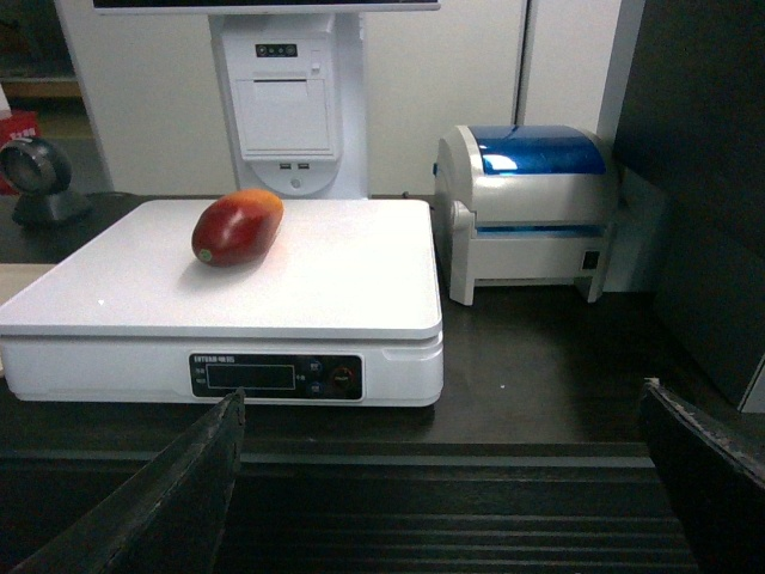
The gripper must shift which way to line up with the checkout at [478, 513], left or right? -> right
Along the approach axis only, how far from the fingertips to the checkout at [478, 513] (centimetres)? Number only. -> 18.3
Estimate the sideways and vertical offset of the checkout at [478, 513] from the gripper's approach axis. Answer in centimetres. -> right 6.2, then down 28.9
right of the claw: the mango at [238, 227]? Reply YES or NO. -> NO
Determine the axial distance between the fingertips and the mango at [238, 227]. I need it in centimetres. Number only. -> 30.2
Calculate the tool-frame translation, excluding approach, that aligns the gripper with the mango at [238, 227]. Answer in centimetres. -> left 14.2, then down 8.3
